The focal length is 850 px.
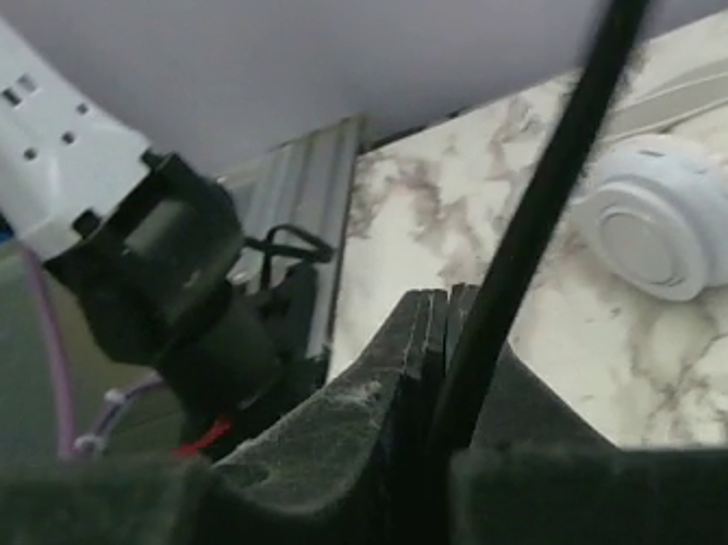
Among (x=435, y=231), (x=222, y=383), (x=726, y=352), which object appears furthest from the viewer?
(x=435, y=231)

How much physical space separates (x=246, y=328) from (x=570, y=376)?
0.600 feet

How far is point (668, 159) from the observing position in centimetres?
36.7

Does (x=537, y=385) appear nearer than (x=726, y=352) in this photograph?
Yes

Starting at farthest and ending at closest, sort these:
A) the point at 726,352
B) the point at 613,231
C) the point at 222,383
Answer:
the point at 222,383 → the point at 613,231 → the point at 726,352

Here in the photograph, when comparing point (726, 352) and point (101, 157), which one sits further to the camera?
point (101, 157)

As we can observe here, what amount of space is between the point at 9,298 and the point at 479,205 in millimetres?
459

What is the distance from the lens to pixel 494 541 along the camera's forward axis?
0.106 ft

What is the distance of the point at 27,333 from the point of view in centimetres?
72.8

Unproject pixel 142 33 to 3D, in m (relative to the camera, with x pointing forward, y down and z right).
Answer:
(0.697, -0.193, -0.176)

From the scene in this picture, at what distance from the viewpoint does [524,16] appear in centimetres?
65.4

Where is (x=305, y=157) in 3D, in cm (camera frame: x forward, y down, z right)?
(72.9, -9.8, -4.8)

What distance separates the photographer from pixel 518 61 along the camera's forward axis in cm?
68.0

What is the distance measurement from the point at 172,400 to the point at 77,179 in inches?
7.42

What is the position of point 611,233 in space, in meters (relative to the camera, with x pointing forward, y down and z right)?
(0.395, -0.018, 0.118)

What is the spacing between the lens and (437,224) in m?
0.558

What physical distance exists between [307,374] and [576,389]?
6.70 inches

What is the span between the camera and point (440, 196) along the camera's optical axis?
1.909 feet

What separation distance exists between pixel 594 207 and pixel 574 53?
0.314 metres

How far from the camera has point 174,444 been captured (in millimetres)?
523

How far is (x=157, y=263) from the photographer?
0.429 m

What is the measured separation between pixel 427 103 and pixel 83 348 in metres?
0.328

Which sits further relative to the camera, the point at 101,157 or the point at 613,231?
the point at 101,157
